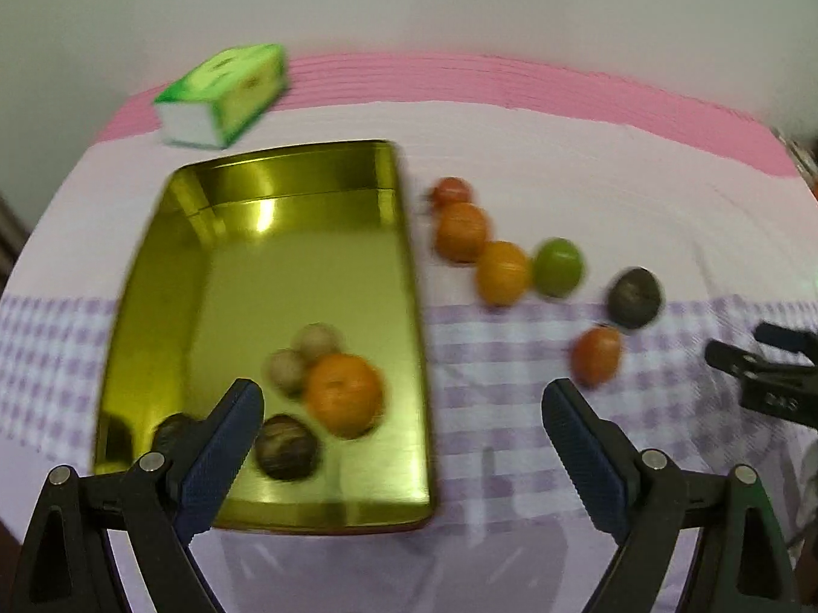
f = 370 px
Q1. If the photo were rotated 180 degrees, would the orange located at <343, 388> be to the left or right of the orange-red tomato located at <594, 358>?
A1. right

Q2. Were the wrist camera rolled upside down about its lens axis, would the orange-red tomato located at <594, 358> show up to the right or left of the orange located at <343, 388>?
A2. left

